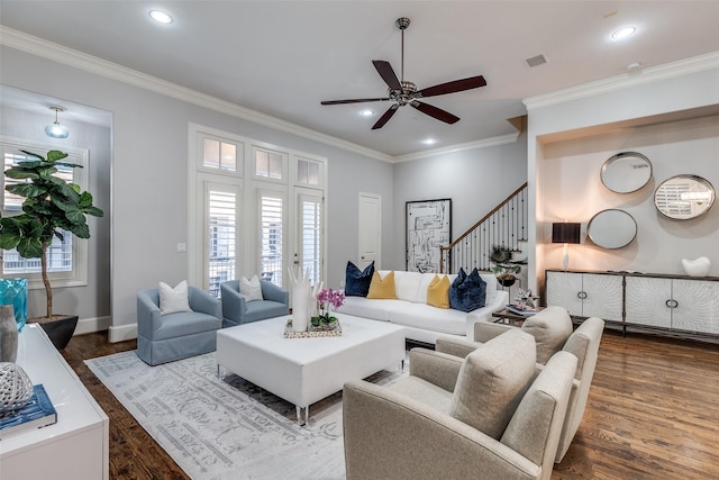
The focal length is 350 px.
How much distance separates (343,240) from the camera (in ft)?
22.8

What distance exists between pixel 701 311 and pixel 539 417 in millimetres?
4420

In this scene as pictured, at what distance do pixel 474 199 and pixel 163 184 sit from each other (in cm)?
539

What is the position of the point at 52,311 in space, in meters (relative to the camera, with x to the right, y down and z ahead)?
(-3.63, 0.85, 4.10)

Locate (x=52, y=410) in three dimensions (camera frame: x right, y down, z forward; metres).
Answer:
(-1.05, 0.59, 1.19)

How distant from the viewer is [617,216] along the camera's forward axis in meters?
4.81

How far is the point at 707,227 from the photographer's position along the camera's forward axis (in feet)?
14.2

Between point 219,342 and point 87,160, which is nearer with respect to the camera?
point 219,342

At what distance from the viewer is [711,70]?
3.75 m

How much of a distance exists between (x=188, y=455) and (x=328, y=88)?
411 centimetres

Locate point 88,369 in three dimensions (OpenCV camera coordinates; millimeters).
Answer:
(-2609, 1243, 3336)

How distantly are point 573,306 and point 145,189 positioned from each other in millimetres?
5802

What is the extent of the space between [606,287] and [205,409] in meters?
4.85

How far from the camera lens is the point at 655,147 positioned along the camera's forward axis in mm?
4602

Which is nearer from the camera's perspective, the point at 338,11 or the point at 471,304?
the point at 338,11

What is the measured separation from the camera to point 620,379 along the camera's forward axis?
316 centimetres

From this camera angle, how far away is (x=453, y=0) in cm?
284

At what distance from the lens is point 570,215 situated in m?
5.23

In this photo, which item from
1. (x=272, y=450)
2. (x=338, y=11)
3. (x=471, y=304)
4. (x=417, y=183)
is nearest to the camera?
(x=272, y=450)

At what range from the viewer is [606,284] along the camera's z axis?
455 cm

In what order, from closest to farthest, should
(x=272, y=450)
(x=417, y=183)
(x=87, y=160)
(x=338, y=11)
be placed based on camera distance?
(x=272, y=450) → (x=338, y=11) → (x=87, y=160) → (x=417, y=183)

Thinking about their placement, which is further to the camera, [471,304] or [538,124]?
[538,124]

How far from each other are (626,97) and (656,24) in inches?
48.4
